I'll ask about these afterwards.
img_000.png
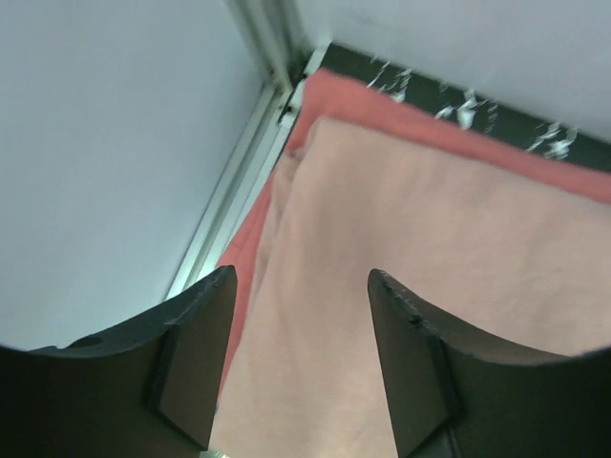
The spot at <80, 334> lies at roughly 0.21 m from the camera.
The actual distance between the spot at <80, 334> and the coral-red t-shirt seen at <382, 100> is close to 0.23 m.
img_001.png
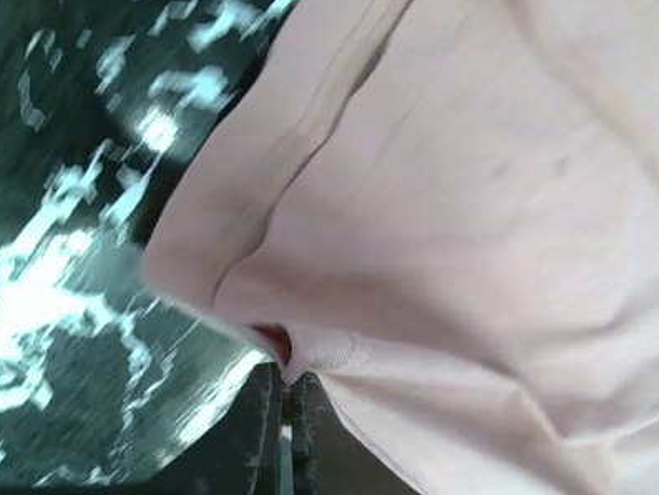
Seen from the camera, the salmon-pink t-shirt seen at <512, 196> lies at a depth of 0.24 m.
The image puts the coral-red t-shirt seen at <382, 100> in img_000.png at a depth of 0.25 m.
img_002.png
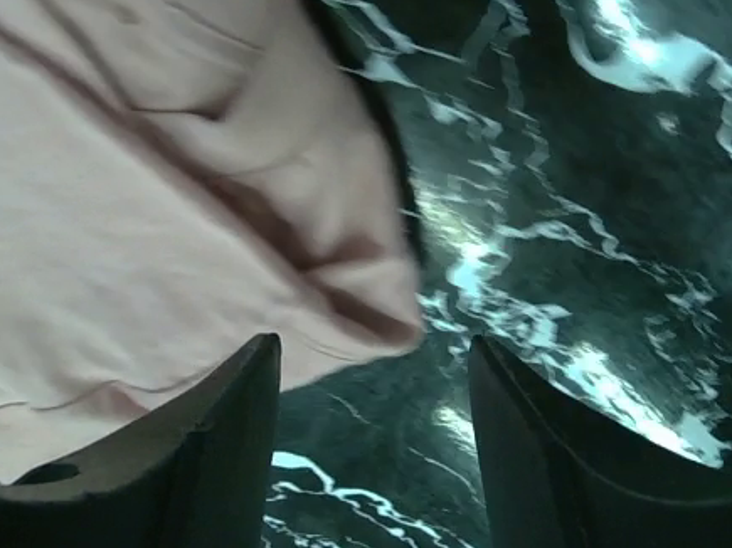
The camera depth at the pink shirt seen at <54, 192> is 0.21 m.
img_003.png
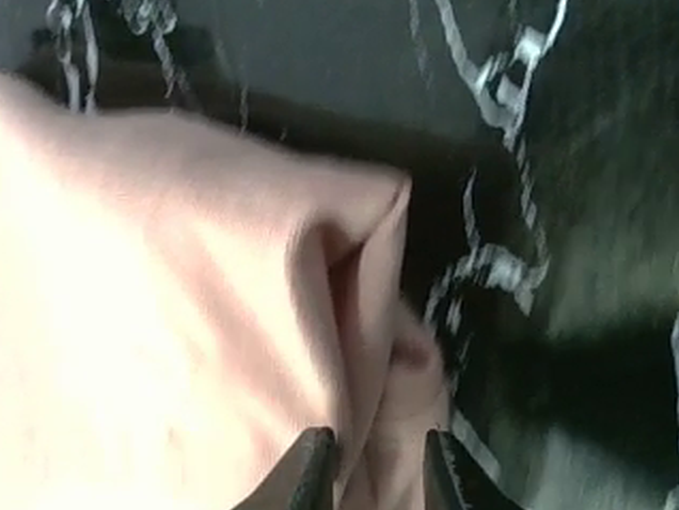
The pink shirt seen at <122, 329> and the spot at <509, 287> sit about 0.09 m from each other.
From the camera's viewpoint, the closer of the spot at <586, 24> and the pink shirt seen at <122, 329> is the spot at <586, 24>.
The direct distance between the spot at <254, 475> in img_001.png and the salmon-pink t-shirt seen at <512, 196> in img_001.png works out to 0.19 m.
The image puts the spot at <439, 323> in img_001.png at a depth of 0.25 m.
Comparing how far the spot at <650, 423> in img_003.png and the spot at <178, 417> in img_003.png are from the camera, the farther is the spot at <178, 417> in img_003.png.
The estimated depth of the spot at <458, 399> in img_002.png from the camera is 0.26 m.
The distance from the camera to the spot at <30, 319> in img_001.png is 0.19 m.
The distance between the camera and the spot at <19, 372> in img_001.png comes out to 0.20 m.
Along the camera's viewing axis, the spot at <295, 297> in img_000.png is 0.24 m out.
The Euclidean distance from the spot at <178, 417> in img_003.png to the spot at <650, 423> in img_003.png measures 0.10 m.
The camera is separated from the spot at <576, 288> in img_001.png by 0.27 m.
